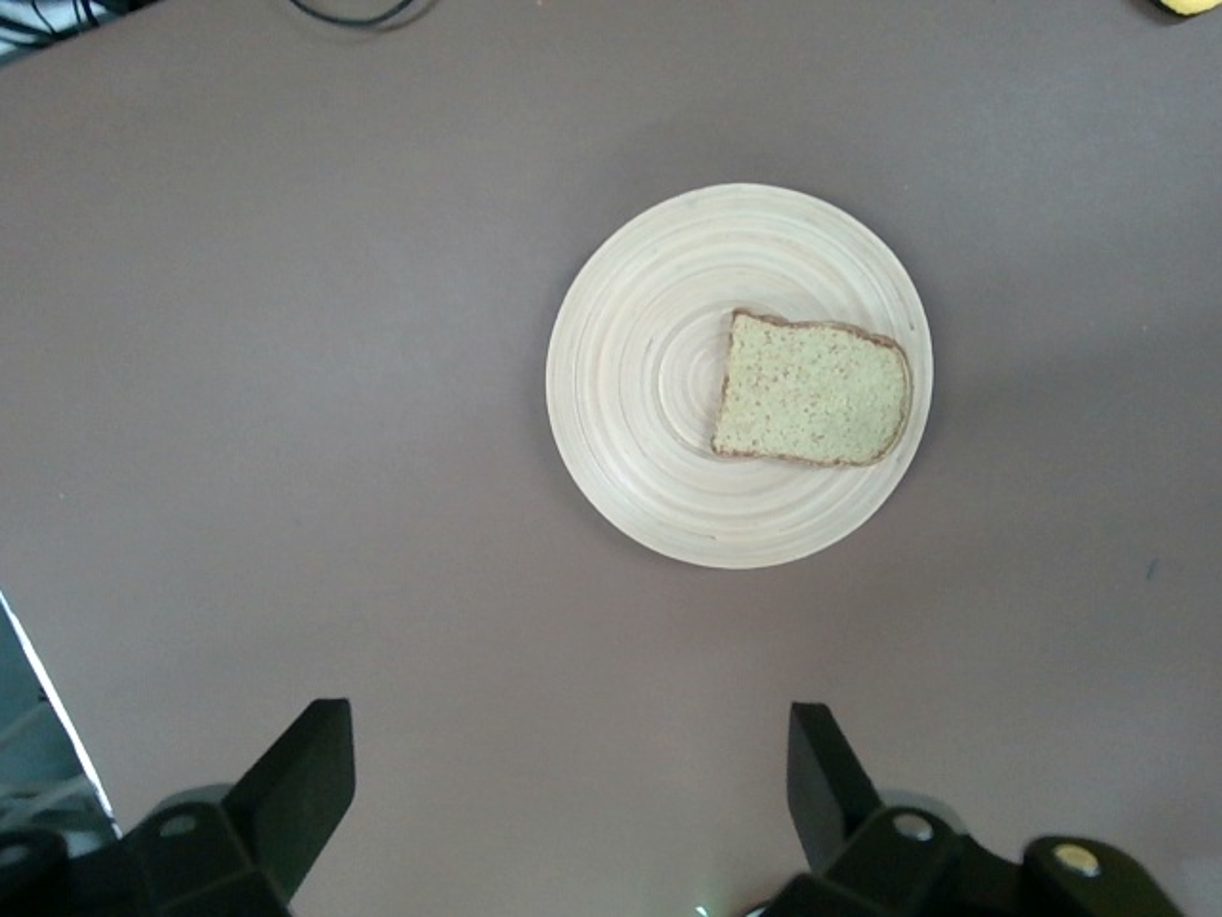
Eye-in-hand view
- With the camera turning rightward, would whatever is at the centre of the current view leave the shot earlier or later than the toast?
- Earlier.
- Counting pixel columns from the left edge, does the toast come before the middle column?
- No.
